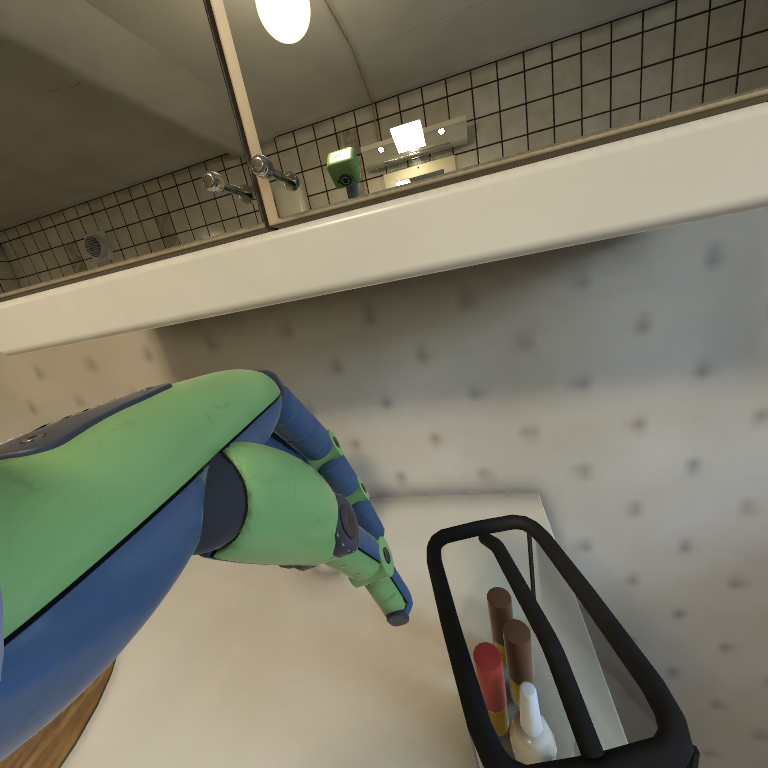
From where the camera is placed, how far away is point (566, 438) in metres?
0.46

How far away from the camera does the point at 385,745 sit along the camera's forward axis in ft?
0.85

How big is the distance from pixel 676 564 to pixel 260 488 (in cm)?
66.7

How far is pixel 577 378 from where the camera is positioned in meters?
0.43

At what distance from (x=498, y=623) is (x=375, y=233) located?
1.066 feet

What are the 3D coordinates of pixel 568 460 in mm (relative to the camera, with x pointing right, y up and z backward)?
(264, -110, -473)

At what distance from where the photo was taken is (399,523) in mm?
490

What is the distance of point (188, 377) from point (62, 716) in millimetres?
414

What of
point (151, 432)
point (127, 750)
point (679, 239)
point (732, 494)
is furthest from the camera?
point (732, 494)

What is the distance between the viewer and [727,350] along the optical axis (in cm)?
38.9

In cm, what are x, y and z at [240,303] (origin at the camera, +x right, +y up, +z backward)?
(-12.2, 6.8, -28.1)

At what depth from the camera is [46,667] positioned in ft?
0.13

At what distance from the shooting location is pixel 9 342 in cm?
35.0

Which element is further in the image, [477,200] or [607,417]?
[607,417]

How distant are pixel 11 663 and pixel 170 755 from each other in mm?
393

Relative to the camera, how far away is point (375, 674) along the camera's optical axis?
1.005ft

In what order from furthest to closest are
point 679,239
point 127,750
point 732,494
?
point 732,494 → point 679,239 → point 127,750

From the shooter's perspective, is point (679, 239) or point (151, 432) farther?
point (679, 239)

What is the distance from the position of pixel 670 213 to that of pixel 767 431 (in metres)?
0.40

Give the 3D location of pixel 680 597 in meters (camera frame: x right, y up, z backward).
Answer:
(0.455, -0.328, -0.507)

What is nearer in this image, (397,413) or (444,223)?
(444,223)

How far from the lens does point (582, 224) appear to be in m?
0.21

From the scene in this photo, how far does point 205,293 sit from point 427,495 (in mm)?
430
